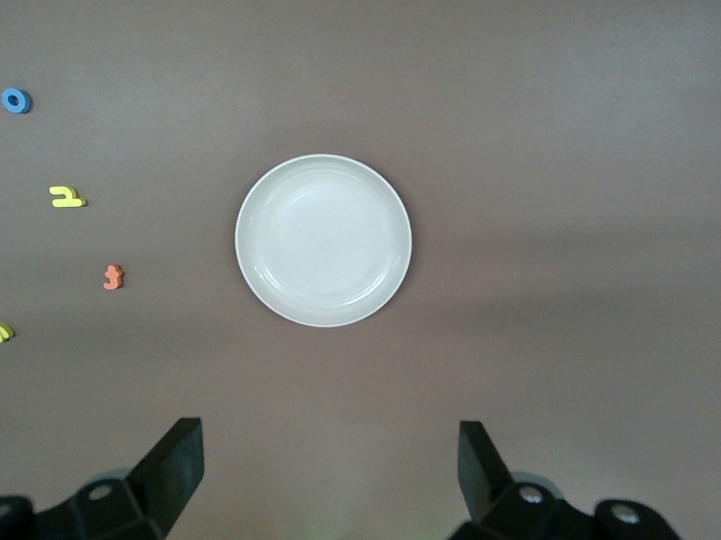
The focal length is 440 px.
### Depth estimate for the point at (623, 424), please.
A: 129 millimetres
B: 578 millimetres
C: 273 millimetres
B

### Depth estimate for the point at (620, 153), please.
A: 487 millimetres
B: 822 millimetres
A

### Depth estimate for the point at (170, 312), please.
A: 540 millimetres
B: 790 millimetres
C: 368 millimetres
A

